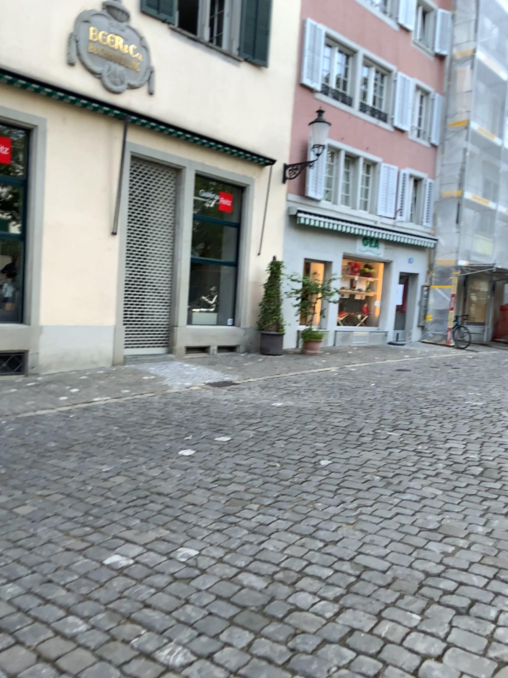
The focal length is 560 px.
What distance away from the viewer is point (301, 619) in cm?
236

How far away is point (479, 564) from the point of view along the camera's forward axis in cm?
283

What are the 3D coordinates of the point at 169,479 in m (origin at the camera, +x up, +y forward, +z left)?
(-1.07, 4.23, 0.65)

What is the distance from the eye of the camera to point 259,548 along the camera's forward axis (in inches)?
119

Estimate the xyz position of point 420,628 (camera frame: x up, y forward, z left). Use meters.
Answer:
(-1.19, 2.29, -0.68)

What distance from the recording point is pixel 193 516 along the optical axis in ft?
11.5

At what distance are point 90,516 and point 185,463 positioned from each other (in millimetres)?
1214

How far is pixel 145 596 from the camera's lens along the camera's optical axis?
101 inches

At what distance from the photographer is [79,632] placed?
2303 millimetres

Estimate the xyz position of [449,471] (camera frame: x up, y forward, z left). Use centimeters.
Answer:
(-103, 431, -150)

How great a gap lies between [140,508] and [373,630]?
185 centimetres

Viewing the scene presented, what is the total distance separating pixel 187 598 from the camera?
8.34ft

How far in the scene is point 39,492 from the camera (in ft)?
12.9

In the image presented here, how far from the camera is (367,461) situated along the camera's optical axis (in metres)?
4.60
